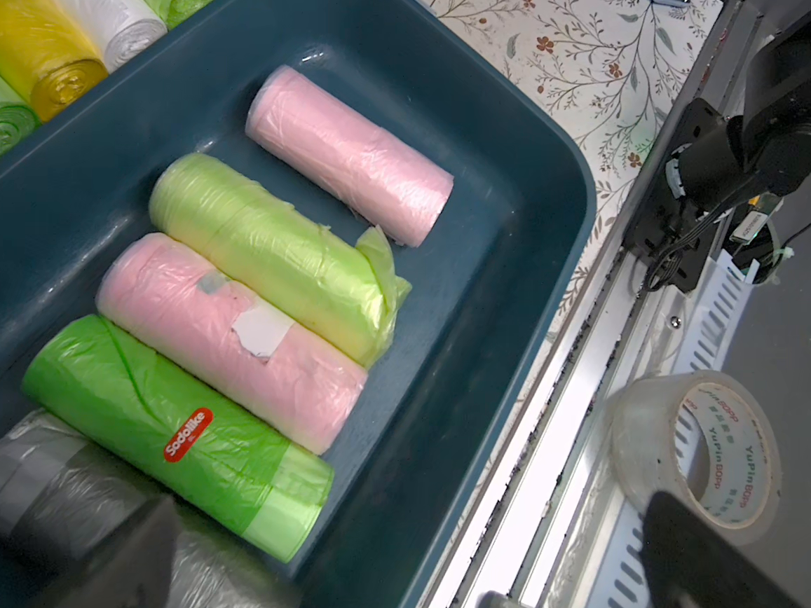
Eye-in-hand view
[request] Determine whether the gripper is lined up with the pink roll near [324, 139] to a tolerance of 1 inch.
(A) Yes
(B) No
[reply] (B) No
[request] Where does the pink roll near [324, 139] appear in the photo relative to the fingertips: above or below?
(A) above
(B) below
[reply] (A) above
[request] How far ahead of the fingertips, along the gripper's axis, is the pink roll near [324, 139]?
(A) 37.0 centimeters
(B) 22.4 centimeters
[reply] (B) 22.4 centimeters
